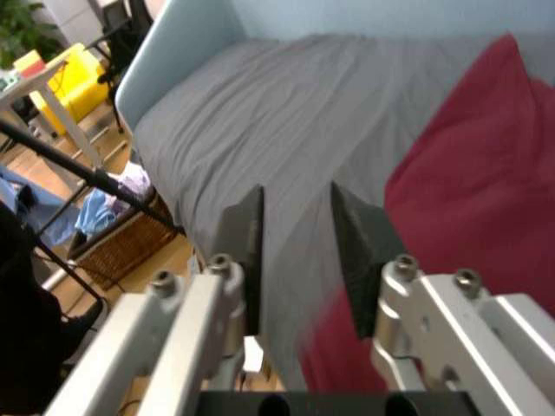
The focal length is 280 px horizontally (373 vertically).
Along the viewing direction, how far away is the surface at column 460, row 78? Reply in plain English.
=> Maybe 42.3 cm.
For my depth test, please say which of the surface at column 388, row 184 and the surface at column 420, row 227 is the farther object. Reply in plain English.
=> It's the surface at column 388, row 184.
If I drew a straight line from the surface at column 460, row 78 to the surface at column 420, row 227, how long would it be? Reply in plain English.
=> I get 24.7 cm.
